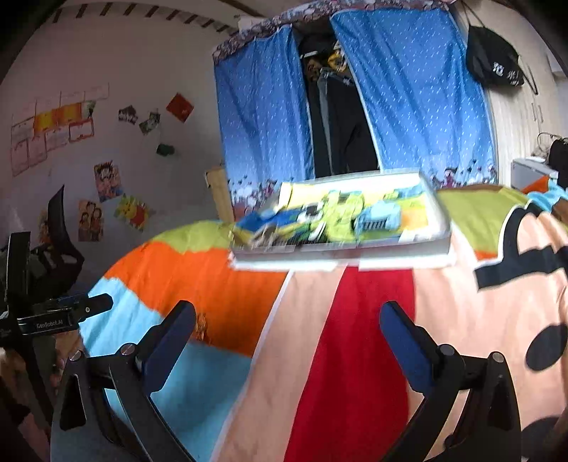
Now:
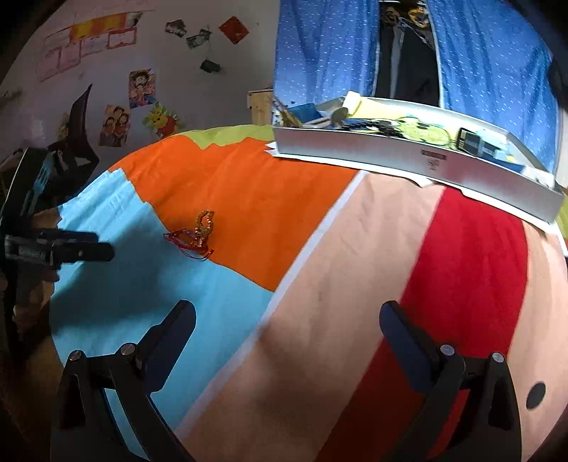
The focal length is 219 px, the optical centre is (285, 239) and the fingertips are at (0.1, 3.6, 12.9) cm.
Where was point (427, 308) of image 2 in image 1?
[333, 355]
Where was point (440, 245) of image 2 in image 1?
[340, 313]
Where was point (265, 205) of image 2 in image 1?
[235, 308]
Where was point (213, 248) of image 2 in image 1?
[211, 338]
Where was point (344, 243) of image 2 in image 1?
[283, 325]
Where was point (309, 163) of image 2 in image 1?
[257, 272]
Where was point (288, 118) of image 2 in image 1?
[239, 236]
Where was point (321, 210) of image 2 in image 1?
[268, 307]
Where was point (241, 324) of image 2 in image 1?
[236, 380]
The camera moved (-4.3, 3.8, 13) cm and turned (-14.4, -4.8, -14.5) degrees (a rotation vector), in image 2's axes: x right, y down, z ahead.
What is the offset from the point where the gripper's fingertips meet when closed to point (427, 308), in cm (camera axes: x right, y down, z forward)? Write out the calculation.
In image 1: (333, 355)
Lens distortion: too large to triangulate
Depth by eye: about 11.4 cm
Right of the camera: about 9.2 cm
Down from the camera: about 4.4 cm
From the fingertips = (right, down, depth) - fingertips = (9.2, 4.4, 11.4) - (0.1, 3.6, 12.9) = (9.1, 0.8, -1.5) cm
Between the fingers? no
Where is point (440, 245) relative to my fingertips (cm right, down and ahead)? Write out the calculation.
In image 1: (340, 313)
Lens distortion: too large to triangulate
Depth by eye: about 13.3 cm
Right of the camera: about 11.6 cm
Down from the camera: about 0.4 cm
From the fingertips = (right, down, depth) - fingertips = (11.6, 0.4, 13.3) - (0.1, 3.6, 12.9) = (11.5, -3.2, 0.4) cm
Between the fingers? no
